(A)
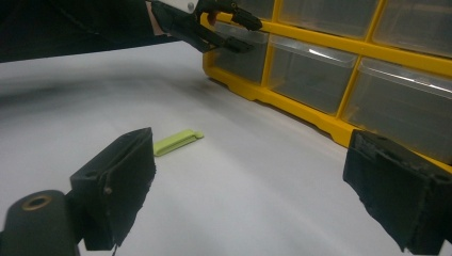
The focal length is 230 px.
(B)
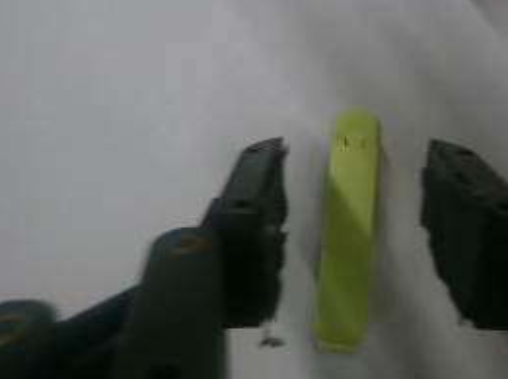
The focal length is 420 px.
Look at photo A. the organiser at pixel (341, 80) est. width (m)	0.076
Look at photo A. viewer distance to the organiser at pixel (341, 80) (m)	0.274
